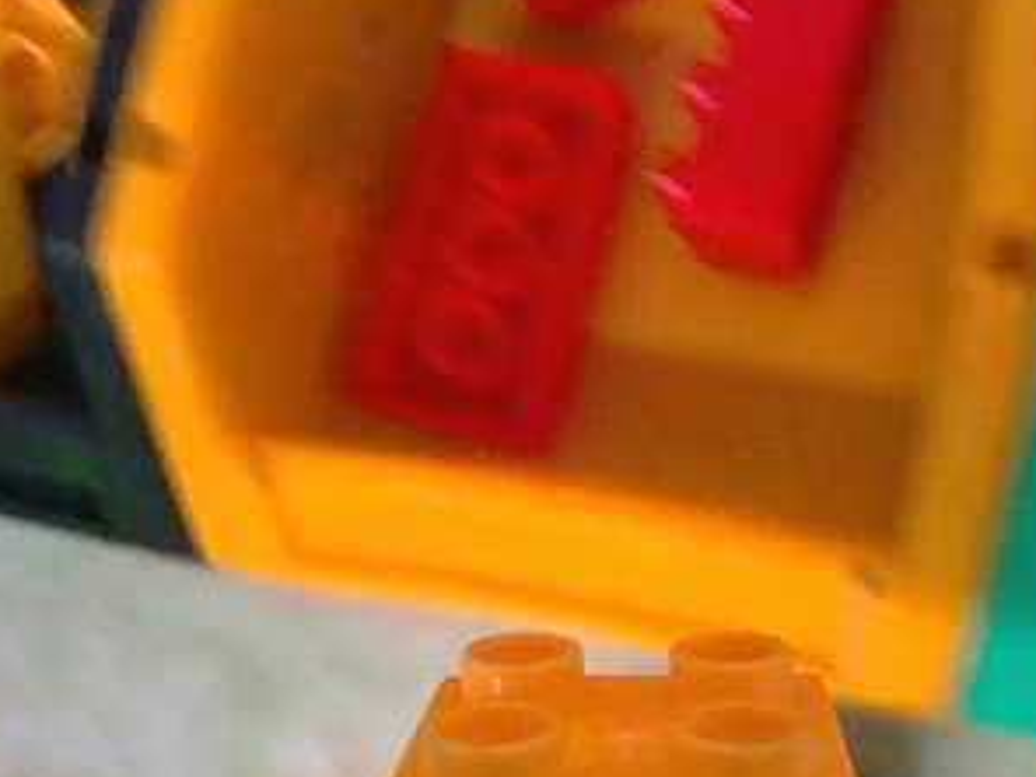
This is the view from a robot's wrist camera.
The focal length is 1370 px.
- Is the red lego at (502, 225)'s width under 20mm? Reply YES or NO.
- NO
- distance camera the red lego at (502, 225)
A rough figure will do.
- 231mm
- Length of the red lego at (502, 225) (longest side)? A rough figure will do.
- 65mm
- Give an estimate of the distance between the orange bin at (782, 456) and the red lego at (502, 225). A rough figure will do.
- 62mm
